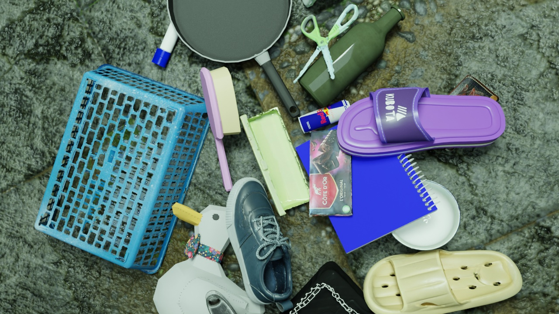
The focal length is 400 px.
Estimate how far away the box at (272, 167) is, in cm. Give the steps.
Opposite edges: (258, 114), (296, 206)
Physical size: about 18.1 cm
Size in the image = sqrt((296 - 258)^2 + (206 - 114)^2) = 100 px
Distance = focal length * physical size / size in the image = 400 * 18.1 / 100 = 72.4 cm
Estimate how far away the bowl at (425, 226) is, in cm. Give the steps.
Opposite edges: (446, 188), (409, 247)
Physical size: about 11.9 cm
Size in the image = sqrt((446 - 409)^2 + (247 - 188)^2) = 70 px
Distance = focal length * physical size / size in the image = 400 * 11.9 / 70 = 68.0 cm
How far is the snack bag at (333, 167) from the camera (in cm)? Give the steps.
Opposite edges: (331, 129), (330, 215)
Physical size: about 14.9 cm
Size in the image = sqrt((331 - 330)^2 + (215 - 129)^2) = 86 px
Distance = focal length * physical size / size in the image = 400 * 14.9 / 86 = 69.3 cm
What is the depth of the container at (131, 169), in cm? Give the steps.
Opposite edges: (154, 80), (94, 255)
Physical size: about 34.8 cm
Size in the image = sqrt((154 - 94)^2 + (255 - 80)^2) = 185 px
Distance = focal length * physical size / size in the image = 400 * 34.8 / 185 = 75.2 cm
